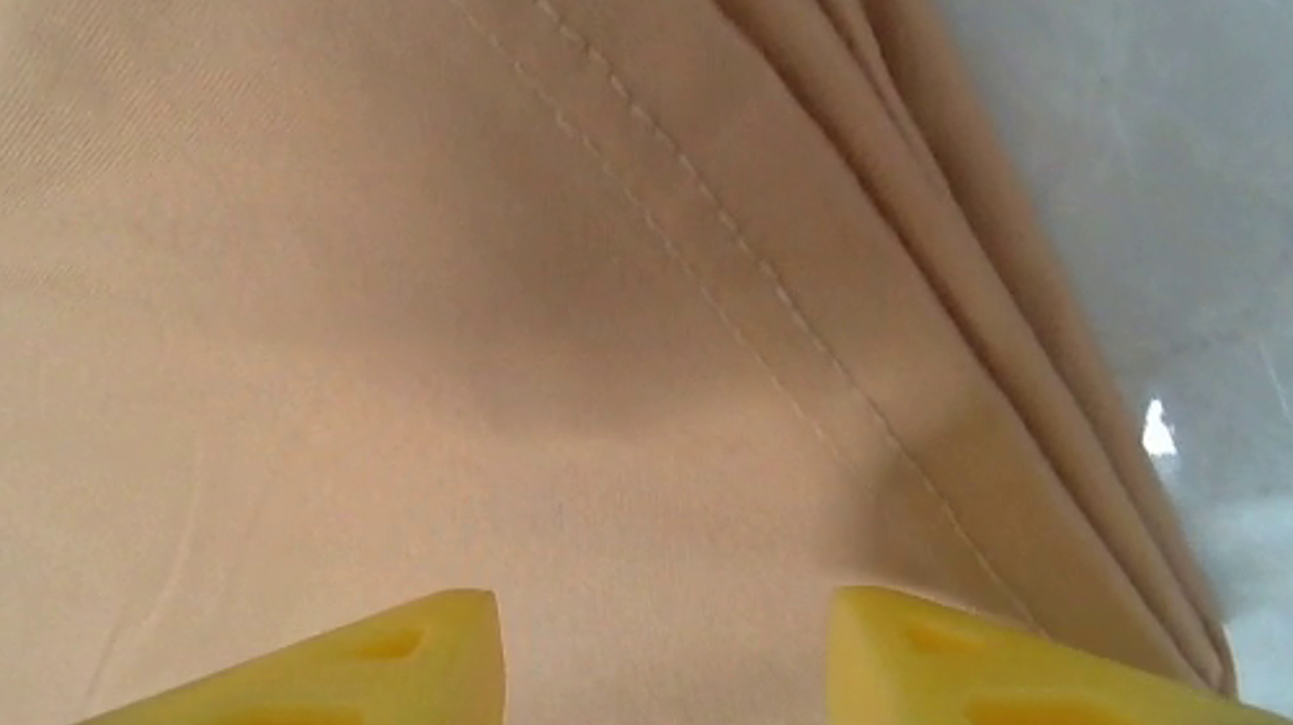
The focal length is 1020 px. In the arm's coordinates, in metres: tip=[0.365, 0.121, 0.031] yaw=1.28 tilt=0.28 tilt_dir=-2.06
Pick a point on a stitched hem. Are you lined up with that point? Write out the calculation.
Stitched hem: at (605, 153)
Going straight down, the gripper lands at: (700, 532)
Gap right in the picture ~ -0.008 m
Gap up in the picture ~ 0.041 m
Picture right, in the arm's axes = (cos(yaw), sin(yaw)) = (cos(1.28), sin(1.28)) = (0.287, 0.958)
Picture up, in the arm's axes = (-sin(yaw), cos(yaw)) = (-0.958, 0.287)
Move = gap right * picture right + gap up * picture up = -0.008 * (0.287, 0.958) + 0.041 * (-0.958, 0.287) = (-0.042, 0.004) m
New position = tip + move = (0.365, 0.121) + (-0.042, 0.004) = (0.323, 0.125) m
Distance to move = sqrt((-0.042)**2 + 0.004**2) = 0.042 m
Lined up (within 0.02 m)? 0.042 >= 0.02, so no
